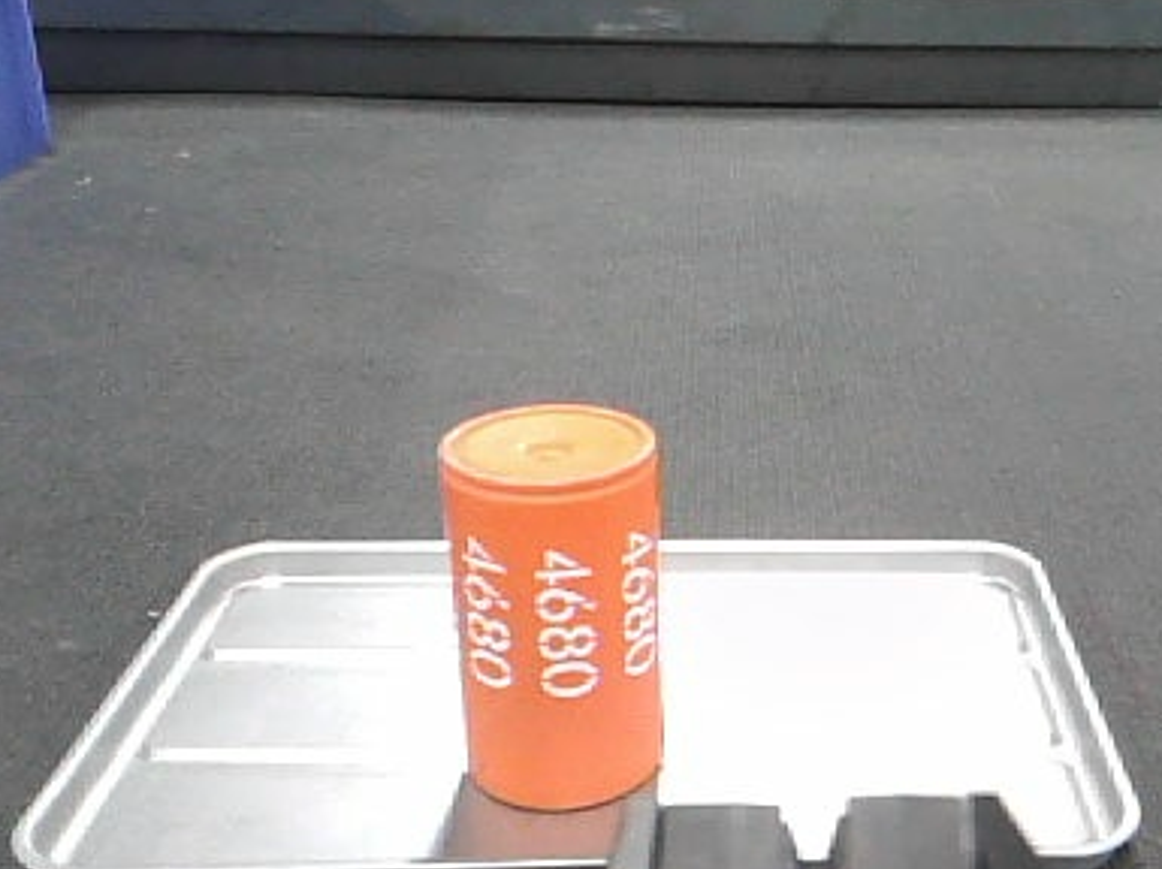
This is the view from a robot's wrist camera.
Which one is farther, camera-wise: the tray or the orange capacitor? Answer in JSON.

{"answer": "tray"}

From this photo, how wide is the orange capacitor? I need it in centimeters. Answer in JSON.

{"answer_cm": 4.2}

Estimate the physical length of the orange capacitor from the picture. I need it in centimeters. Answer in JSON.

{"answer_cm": 9.0}

